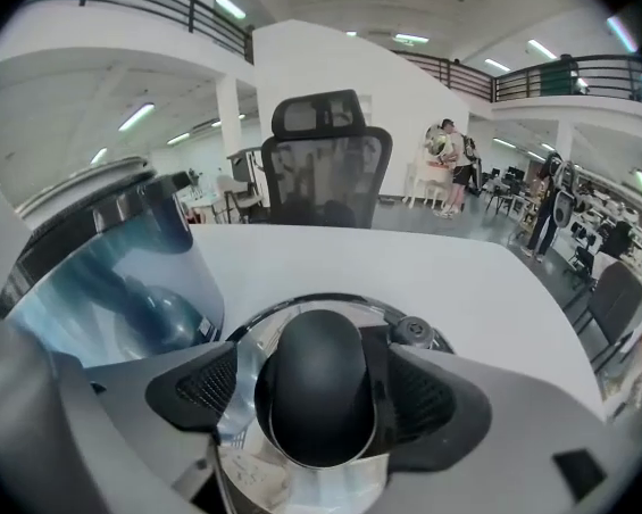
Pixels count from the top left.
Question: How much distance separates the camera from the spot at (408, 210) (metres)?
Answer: 2.816

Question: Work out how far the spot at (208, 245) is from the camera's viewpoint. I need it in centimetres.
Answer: 39.9

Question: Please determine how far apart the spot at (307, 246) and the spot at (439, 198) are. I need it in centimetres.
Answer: 353.1

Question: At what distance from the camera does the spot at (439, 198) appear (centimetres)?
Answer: 284.6

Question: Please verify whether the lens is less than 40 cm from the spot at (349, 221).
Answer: nope

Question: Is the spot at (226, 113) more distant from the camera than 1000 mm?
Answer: yep

